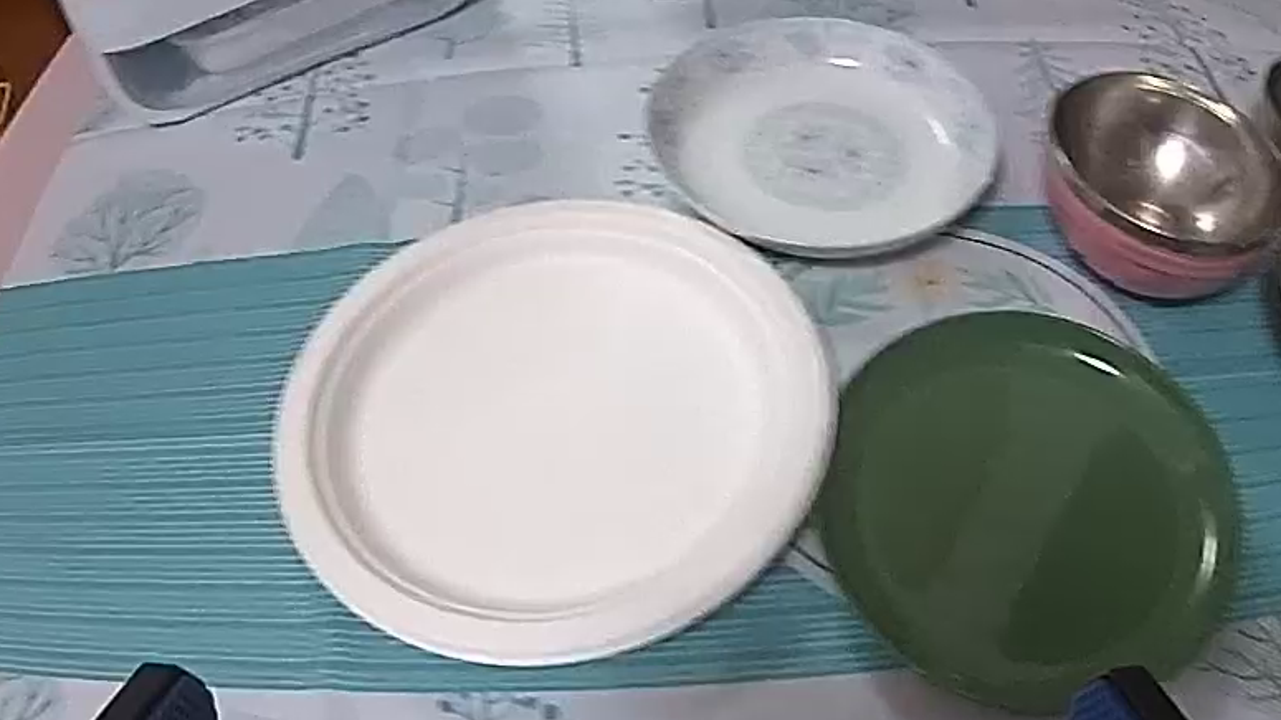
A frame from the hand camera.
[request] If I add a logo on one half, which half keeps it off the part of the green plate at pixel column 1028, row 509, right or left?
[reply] left
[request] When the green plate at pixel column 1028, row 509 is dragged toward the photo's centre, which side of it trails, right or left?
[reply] right
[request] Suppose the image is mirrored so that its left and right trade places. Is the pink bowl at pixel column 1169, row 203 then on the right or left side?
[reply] left
